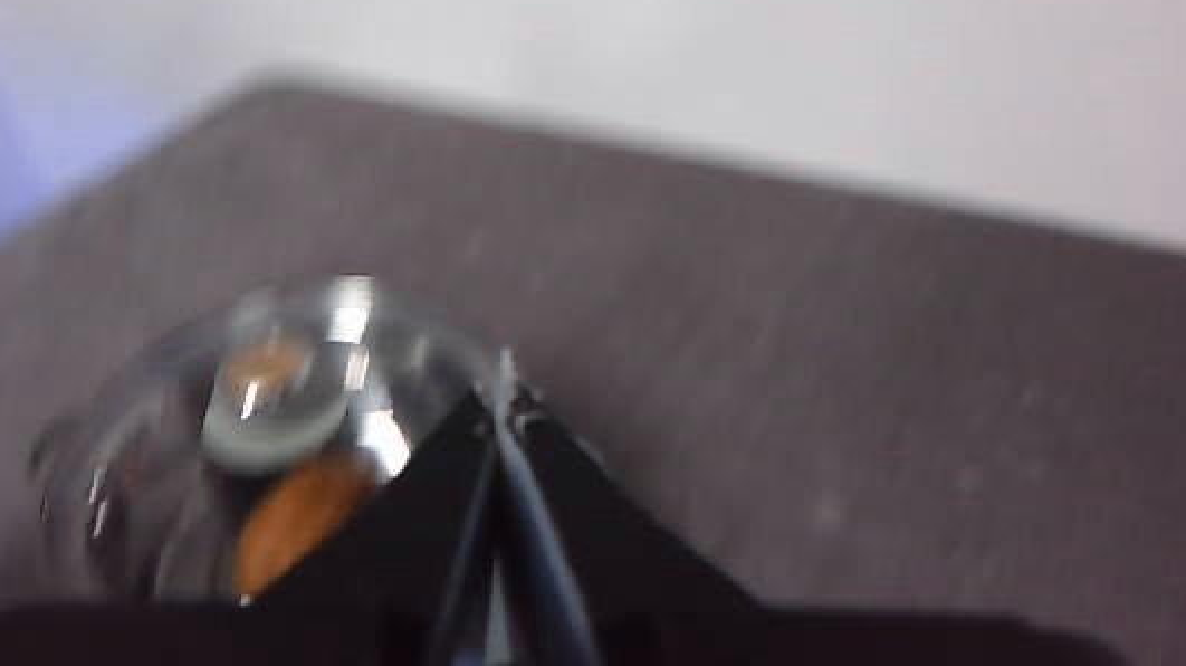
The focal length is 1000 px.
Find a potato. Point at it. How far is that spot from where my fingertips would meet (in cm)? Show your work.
Where the fingertips would meet: pixel (499, 410), depth ≈ 13.4 cm
Potato: pixel (300, 517), depth ≈ 50.4 cm
Forward = object depth − fingertip depth = 50.4 − 13.4 = 37.0 cm
Right of the fingertips ≈ -10.0 cm
Down from the fingertips ≈ 12.5 cm
Distance = √(forward² + right² + down²) = √(37.0² + (-10.0)² + 12.5²) = 40.3 cm
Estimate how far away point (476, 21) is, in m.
0.981
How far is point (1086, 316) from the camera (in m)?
0.683
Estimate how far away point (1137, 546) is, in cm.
54.3
